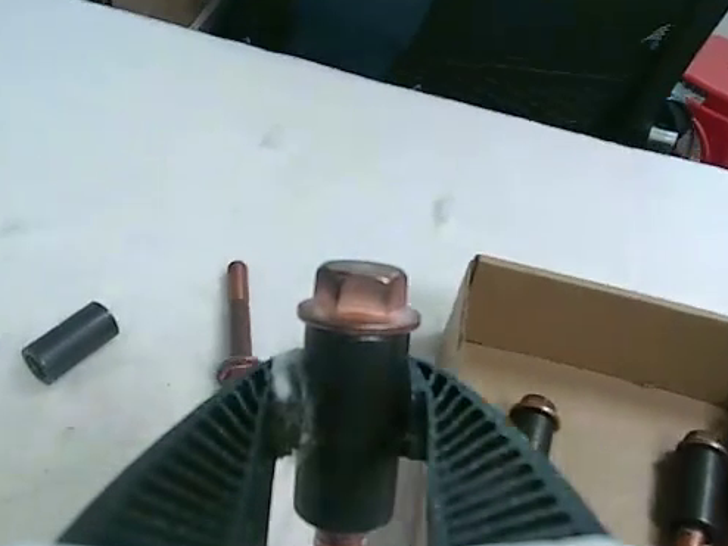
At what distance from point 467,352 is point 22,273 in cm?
21.3

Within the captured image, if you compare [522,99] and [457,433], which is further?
[522,99]

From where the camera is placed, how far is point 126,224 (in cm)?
35.4

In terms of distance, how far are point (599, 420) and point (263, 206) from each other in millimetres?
210

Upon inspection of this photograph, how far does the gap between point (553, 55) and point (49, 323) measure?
20.25 inches

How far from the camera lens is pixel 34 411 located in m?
0.271

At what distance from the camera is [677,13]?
0.600m

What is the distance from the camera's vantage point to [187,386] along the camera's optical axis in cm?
28.9

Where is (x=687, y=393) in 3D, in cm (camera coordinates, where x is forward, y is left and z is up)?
(30.5, -14.9, -5.6)

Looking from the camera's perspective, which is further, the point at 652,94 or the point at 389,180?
the point at 652,94

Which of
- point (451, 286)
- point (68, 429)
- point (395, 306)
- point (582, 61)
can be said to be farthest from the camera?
point (582, 61)

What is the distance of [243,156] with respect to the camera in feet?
1.350

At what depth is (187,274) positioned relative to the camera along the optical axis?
335 millimetres

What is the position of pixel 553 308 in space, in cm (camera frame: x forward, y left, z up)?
(28.4, -8.1, -1.5)

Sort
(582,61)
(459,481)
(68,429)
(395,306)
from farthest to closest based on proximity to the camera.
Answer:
(582,61)
(68,429)
(395,306)
(459,481)

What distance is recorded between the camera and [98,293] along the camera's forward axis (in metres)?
0.318

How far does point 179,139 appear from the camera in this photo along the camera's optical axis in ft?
1.359

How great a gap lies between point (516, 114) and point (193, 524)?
2.185 ft

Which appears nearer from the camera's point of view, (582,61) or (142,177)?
(142,177)

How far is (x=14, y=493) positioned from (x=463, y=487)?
215 mm

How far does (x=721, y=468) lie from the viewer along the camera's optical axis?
0.264 meters

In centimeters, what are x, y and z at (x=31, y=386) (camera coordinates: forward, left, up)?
(27.8, 13.7, -4.7)

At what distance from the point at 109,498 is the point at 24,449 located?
0.649ft
